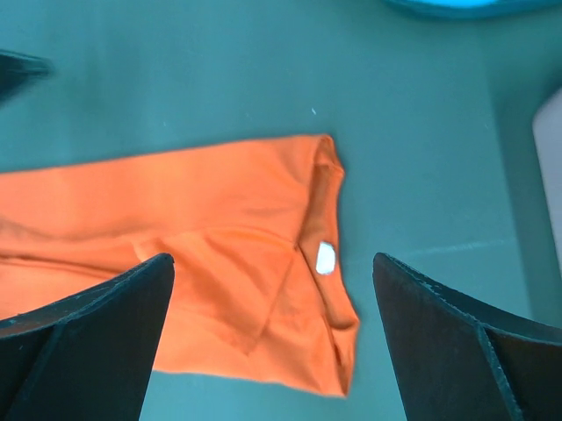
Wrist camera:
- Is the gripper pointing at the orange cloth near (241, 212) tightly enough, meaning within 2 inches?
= No
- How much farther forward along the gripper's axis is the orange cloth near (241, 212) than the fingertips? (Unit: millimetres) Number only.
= 135
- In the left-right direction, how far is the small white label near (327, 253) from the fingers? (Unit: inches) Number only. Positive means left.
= -1.8
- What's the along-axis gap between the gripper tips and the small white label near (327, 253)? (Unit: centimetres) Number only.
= 9.5
